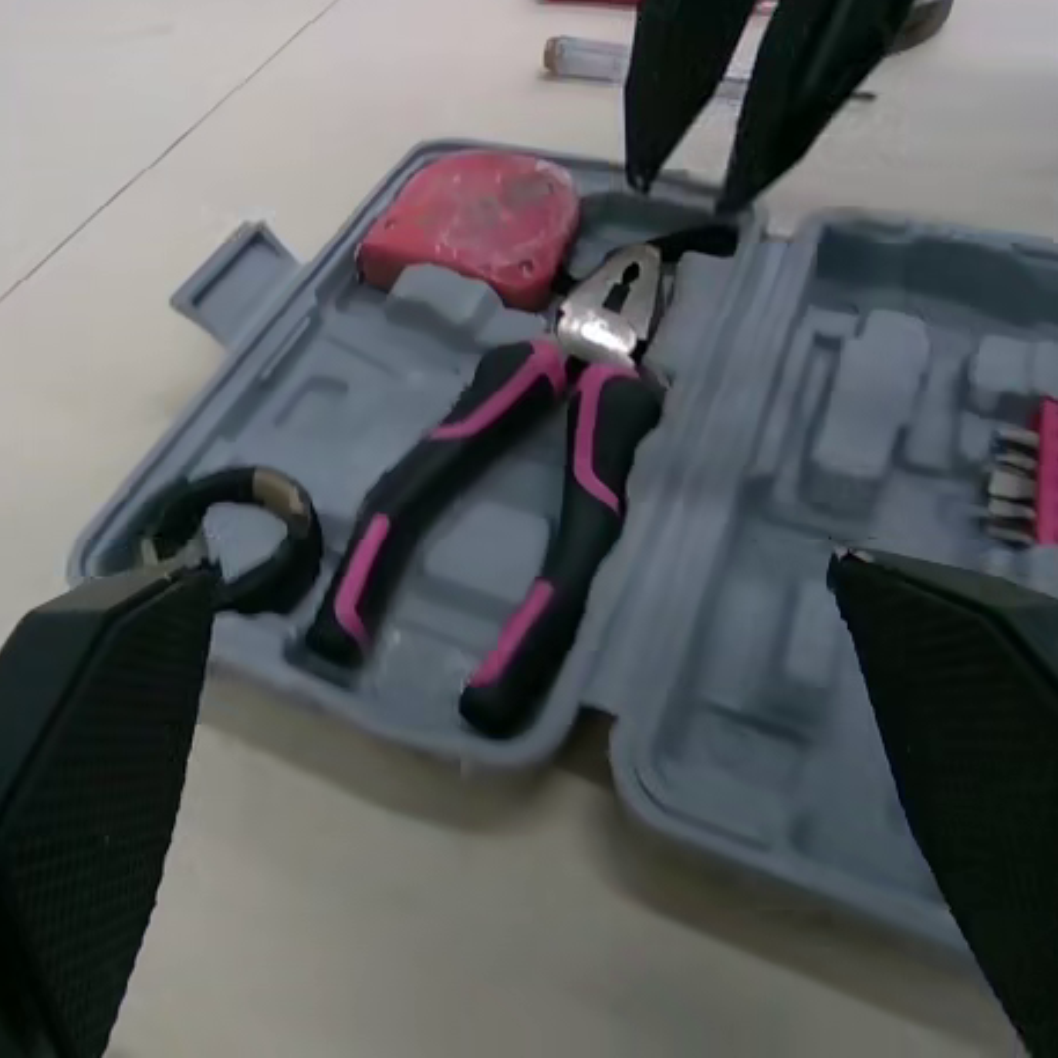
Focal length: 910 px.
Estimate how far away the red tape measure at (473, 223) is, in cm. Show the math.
Actual size ≈ 5.9 cm
Edge pixels: (384, 210), (572, 238)
Size in pixels = √((572 - 384)² + (238 - 210)²) = 190 px
Distance = focal length · actual size / size in pixels = 910 · 5.9 / 190 = 28.3 cm
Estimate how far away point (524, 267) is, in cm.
26.6
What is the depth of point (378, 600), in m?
0.20
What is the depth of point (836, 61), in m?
0.17
